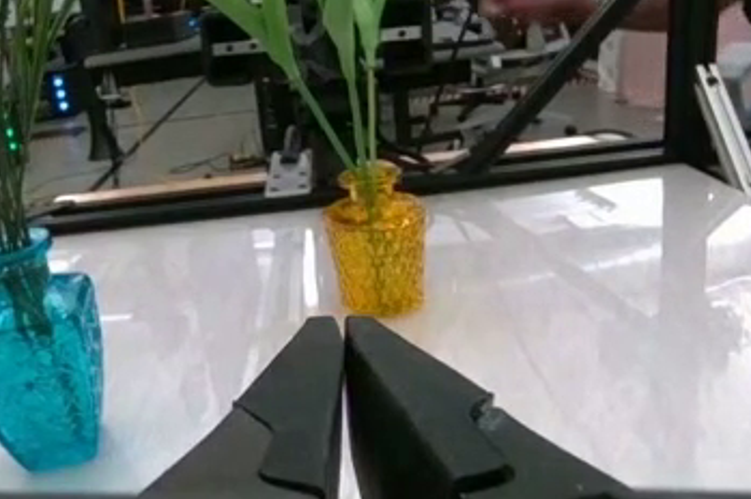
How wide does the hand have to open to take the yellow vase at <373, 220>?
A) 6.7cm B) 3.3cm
A) 6.7cm
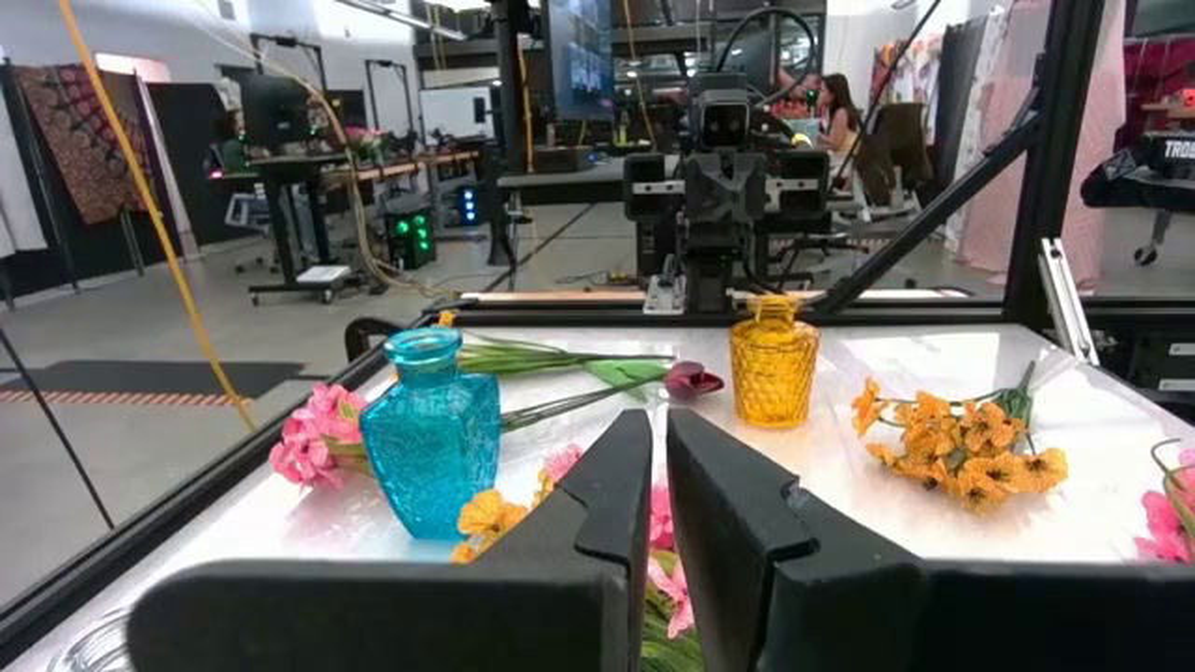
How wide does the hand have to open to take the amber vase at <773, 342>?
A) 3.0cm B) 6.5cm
B) 6.5cm
